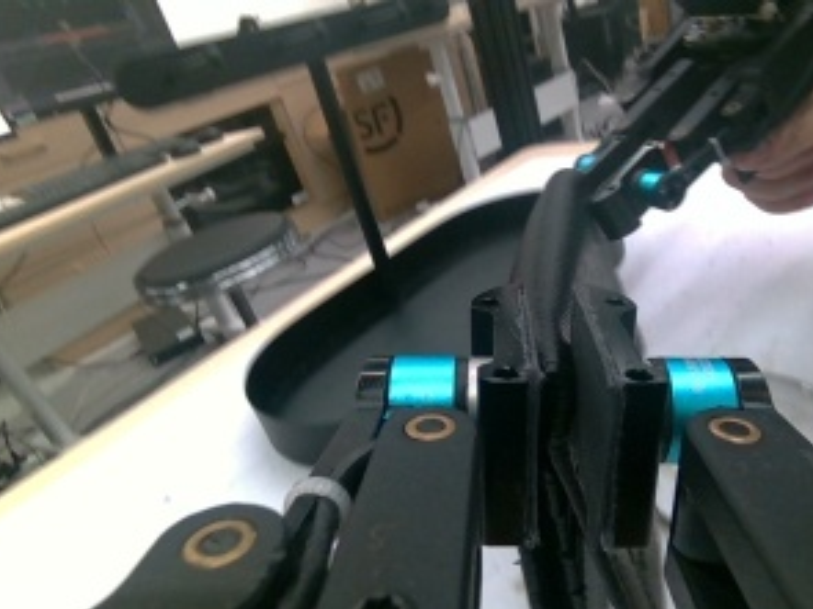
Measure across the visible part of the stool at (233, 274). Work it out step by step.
Actual size ≈ 27.1 cm
Edge pixels: (165, 305), (301, 244)
Apparent size = √((301 - 165)² + (305 - 244)²) = 149 px
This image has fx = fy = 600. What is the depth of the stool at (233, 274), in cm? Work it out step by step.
Distance = focal length · actual size / apparent size = 600 · 27.1 / 149 = 109.1 cm
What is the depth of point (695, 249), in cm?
40.6
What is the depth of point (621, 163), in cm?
25.9
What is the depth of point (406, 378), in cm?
8.7
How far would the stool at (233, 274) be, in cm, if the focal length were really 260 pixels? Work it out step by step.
Distance = focal length · actual size / apparent size = 260 · 27.1 / 149 = 47.3 cm
